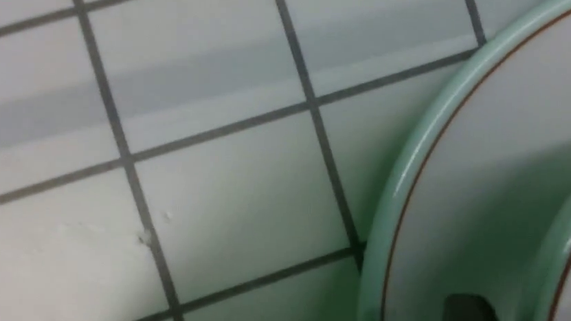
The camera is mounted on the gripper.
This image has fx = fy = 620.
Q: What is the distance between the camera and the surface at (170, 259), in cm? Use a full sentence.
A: Looking through the camera, the surface at (170, 259) is about 15.3 centimetres away.
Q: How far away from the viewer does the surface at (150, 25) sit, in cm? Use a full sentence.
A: From the lens, the surface at (150, 25) is about 15.8 centimetres away.
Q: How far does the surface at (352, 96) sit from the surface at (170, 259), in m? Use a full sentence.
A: The distance separating the surface at (170, 259) and the surface at (352, 96) is roughly 0.060 metres.
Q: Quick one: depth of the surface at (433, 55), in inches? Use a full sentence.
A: Seen from the camera, the surface at (433, 55) lies at a depth of 6.2 inches.
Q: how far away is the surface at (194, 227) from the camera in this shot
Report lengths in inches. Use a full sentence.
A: Relative to the camera, the surface at (194, 227) sits at a depth of 6.1 inches.
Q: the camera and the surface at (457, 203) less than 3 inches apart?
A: No.
